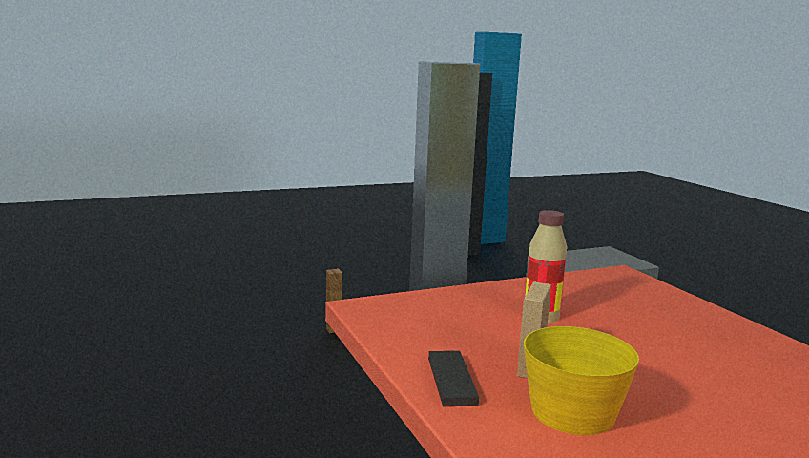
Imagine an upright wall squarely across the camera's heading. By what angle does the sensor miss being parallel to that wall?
approx. 15°
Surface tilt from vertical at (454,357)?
approx. 90°
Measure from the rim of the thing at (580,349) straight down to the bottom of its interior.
approx. 6.3 centimetres
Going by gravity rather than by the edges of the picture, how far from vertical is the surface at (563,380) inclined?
approx. 9°
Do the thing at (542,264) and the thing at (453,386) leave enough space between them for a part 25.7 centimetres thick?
no
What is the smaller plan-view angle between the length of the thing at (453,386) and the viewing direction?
approx. 6°
